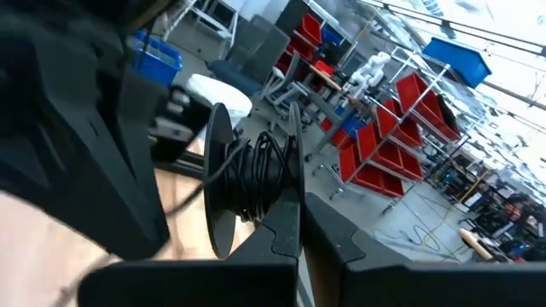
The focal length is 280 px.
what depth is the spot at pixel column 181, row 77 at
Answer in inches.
122.3in

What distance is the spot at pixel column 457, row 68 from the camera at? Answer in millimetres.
2526mm

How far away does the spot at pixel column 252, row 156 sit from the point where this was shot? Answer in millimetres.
123mm

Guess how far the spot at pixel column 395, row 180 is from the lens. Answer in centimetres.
348.1cm

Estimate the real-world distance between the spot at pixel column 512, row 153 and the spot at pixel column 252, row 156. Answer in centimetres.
584.0cm

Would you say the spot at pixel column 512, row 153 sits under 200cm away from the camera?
no

